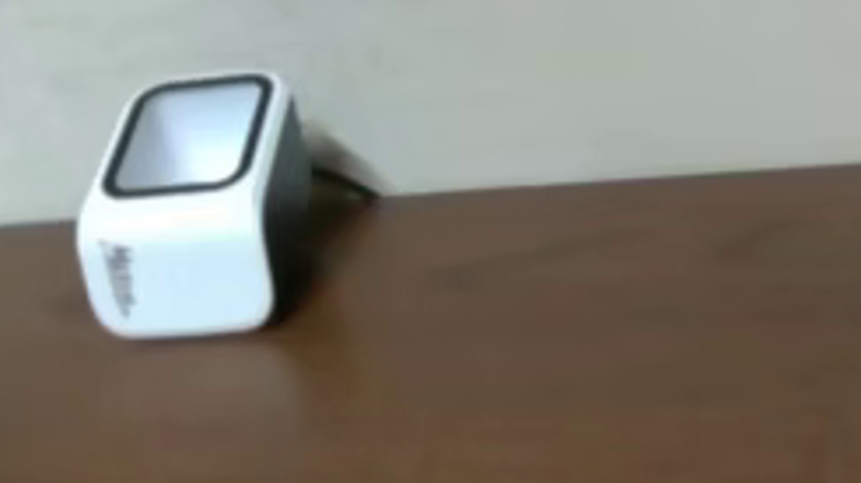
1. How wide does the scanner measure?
100 mm.
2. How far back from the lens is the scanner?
484 mm.
